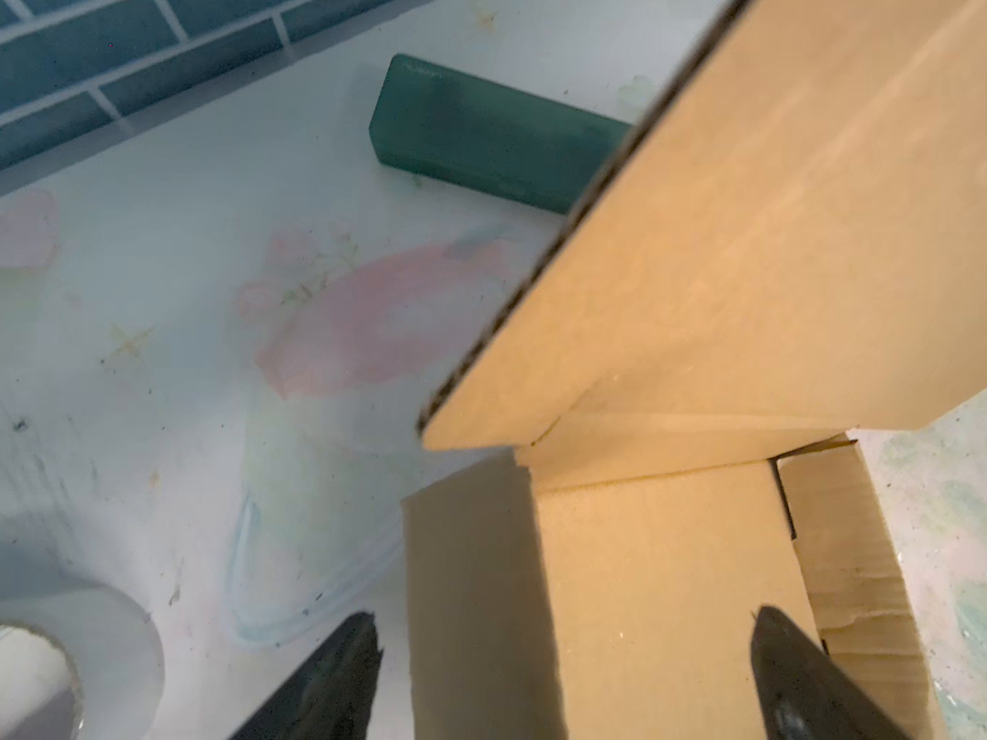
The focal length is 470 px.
the depth move for the dark green block located at (462, 130) to reach the box located at (895, 180), relative to the camera, is closer
The dark green block located at (462, 130) lies, in relation to the box located at (895, 180), on the left side of it in the image.
